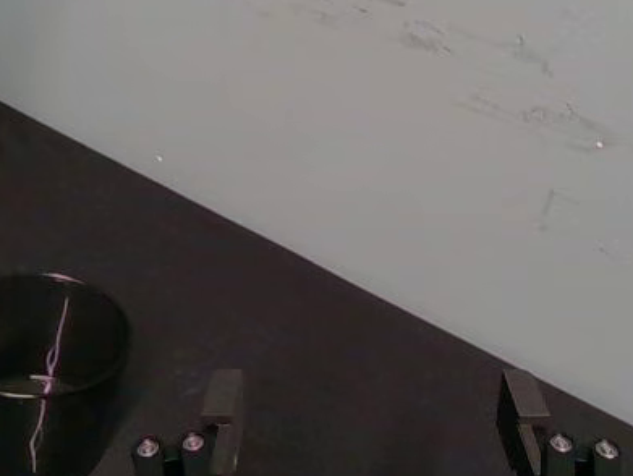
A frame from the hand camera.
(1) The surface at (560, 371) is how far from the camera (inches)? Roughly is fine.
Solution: 17 inches
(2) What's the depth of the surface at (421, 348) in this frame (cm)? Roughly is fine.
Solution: 41 centimetres
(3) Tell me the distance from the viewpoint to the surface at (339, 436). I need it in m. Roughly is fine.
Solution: 0.33 metres
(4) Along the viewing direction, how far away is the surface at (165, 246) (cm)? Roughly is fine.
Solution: 42 centimetres
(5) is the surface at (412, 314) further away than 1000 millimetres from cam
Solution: nope
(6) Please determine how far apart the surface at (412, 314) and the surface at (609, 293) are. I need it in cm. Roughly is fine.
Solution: 13 centimetres
